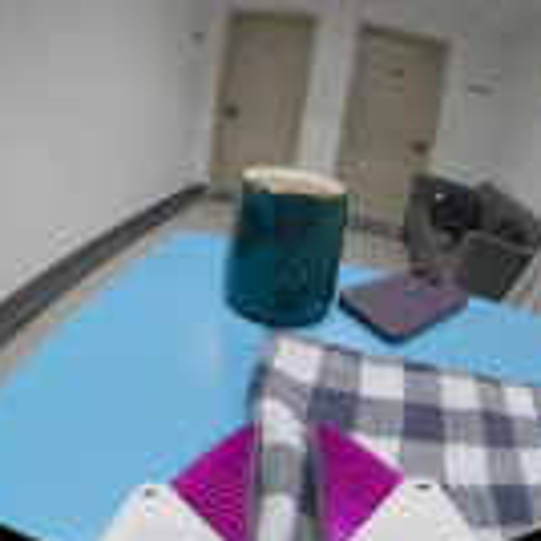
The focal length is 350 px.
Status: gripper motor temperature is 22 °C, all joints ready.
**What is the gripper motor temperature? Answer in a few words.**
22 °C

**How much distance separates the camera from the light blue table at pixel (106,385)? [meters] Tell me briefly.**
It's about 0.21 meters away.

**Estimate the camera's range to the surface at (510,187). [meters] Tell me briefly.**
It's 2.51 meters away.

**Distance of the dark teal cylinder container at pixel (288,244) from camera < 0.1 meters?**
No.

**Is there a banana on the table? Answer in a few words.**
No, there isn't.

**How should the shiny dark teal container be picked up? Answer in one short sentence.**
Grip it gently around its sides and keep it upright.

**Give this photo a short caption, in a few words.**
Teal cup, phone and checked cloth on a blue table

